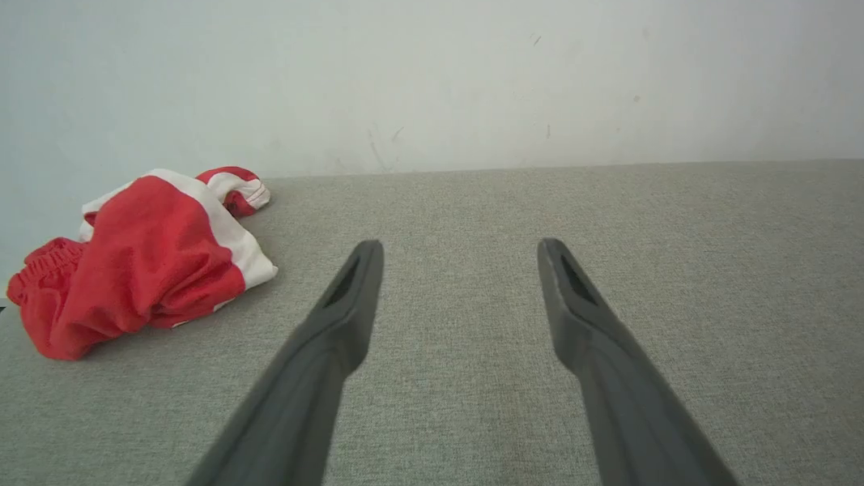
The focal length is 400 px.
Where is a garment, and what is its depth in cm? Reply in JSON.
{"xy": [163, 261], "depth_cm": 25.5}
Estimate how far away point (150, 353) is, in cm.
26.2
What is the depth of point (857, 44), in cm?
55.1
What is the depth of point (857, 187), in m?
0.433
